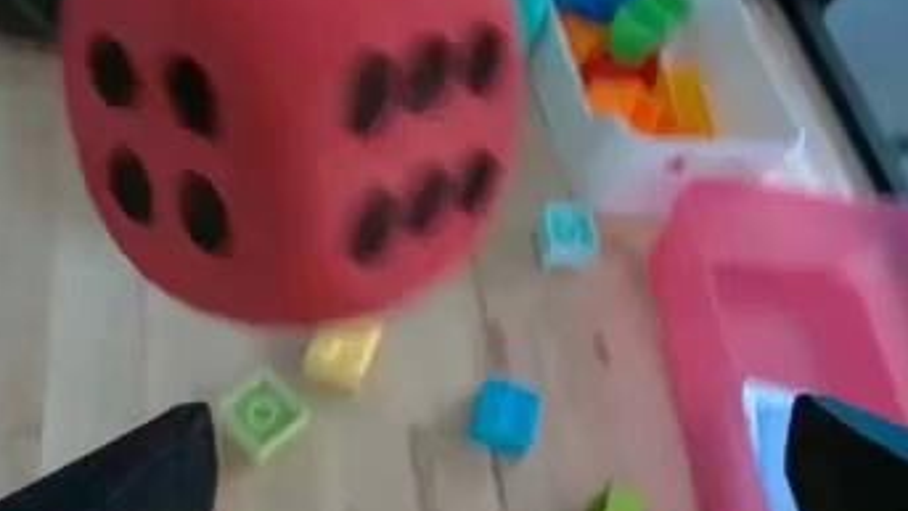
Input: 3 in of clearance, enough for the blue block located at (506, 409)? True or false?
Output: True.
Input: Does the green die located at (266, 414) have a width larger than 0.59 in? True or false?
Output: True.
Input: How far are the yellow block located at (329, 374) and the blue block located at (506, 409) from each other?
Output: Approximately 4 in.
